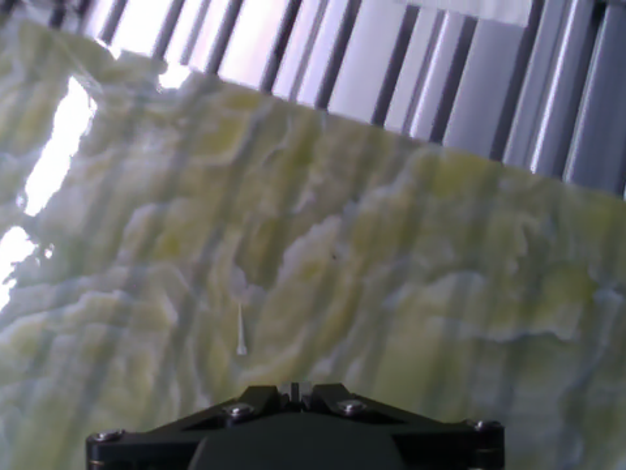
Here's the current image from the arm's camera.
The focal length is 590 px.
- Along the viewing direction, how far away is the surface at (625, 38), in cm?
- 39.7 centimetres.
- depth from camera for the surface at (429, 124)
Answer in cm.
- 39.1 centimetres.
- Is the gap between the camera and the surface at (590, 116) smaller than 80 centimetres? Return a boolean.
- True
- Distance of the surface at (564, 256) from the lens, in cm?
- 36.8 centimetres.
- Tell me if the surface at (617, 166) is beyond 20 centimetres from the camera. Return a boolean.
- True
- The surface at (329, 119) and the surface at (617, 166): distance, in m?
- 0.187 metres.
